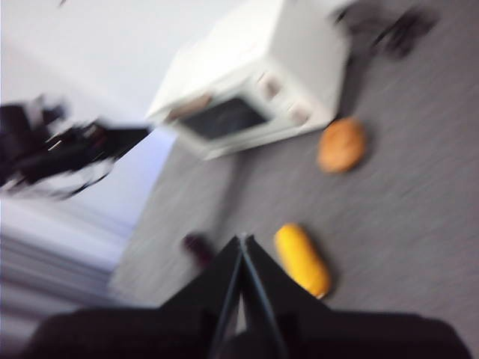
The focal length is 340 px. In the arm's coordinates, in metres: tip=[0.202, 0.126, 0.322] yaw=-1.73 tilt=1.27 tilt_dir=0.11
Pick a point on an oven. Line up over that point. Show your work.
Oven: pixel (254, 83)
Where the gripper would land: below the image
Offset right in the image ≈ -0.088 m
Offset up in the image ≈ 0.415 m
Image right, in the arm's axes = (cos(yaw), sin(yaw)) = (cos(-1.73), sin(-1.73)) = (-0.159, -0.987)
Image up, in the arm's axes = (-sin(yaw), cos(yaw)) = (0.987, -0.159)
Move = offset right × image right + offset up × image up = -0.088 × (-0.159, -0.987) + 0.415 × (0.987, -0.159) = (0.424, 0.021) m
New position = tip + move = (0.202, 0.126) + (0.424, 0.021) = (0.626, 0.147) m
Distance to move = √(0.424² + 0.021²) = 0.425 m
Already lined up (within 0.02 m)? 0.425 ≥ 0.02, so no
